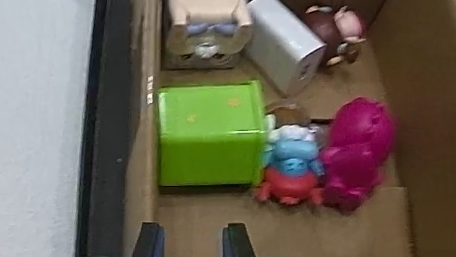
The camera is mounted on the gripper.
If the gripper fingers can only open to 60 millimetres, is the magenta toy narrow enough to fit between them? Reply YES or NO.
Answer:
YES
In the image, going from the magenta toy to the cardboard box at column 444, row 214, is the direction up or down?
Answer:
Down
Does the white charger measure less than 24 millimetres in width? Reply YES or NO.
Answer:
NO
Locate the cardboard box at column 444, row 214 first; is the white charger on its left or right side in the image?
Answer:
Left
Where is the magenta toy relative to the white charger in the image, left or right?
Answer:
Right
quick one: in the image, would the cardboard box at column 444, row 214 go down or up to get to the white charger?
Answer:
Up
